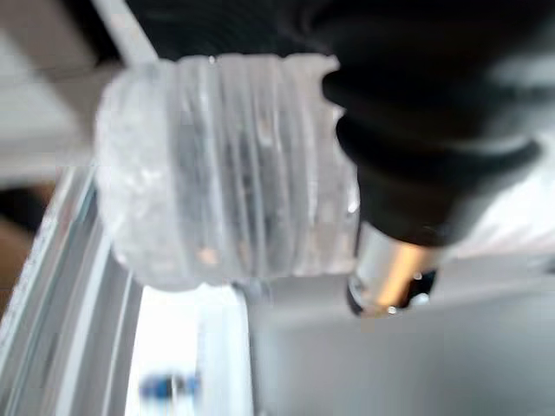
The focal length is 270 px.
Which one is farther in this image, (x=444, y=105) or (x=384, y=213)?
(x=384, y=213)

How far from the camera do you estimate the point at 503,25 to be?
38 millimetres

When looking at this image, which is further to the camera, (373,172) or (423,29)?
(373,172)

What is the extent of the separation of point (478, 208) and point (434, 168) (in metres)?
0.02

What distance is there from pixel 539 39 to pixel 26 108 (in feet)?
0.72

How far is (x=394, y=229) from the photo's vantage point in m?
0.07

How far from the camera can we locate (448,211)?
62mm

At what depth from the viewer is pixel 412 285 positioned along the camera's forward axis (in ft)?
0.29

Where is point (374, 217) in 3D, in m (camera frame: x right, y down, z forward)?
(0.025, -0.002, 0.074)

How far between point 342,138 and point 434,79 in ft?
0.08

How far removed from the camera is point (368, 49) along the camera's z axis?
49 millimetres

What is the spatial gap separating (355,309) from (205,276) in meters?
0.06

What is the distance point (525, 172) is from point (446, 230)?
2.0 centimetres

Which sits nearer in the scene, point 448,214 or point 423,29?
point 423,29

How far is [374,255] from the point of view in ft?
0.27

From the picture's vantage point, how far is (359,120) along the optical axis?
60 millimetres

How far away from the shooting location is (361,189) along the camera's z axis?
0.234ft

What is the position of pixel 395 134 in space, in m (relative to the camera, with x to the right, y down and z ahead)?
(0.023, -0.018, 0.056)

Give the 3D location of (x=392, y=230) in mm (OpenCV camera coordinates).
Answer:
(29, 2, 73)

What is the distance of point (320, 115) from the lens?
0.09 m
